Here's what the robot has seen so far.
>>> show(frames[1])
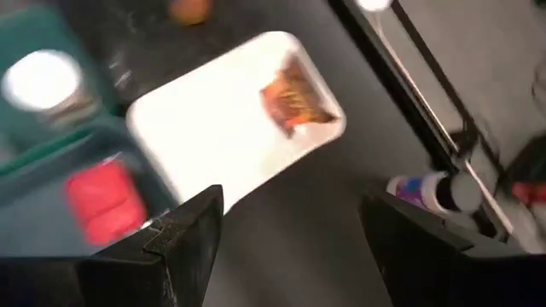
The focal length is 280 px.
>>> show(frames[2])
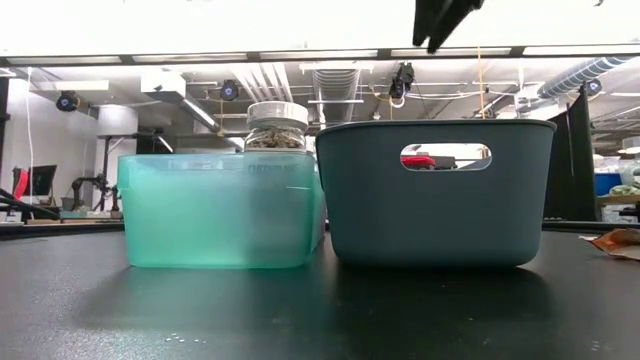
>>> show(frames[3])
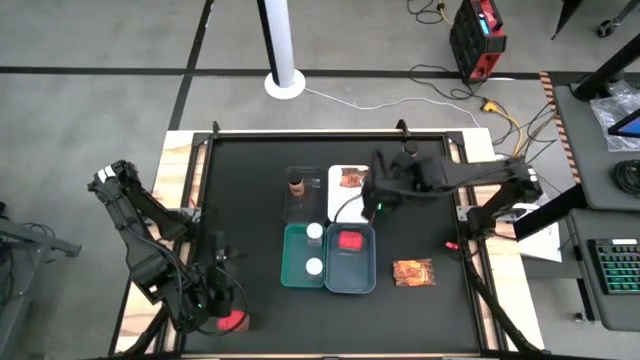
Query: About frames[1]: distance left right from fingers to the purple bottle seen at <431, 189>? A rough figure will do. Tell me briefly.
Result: Close to 18 centimeters to the right.
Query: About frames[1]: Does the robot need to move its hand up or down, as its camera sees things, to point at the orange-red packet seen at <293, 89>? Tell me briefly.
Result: Nudge it up.
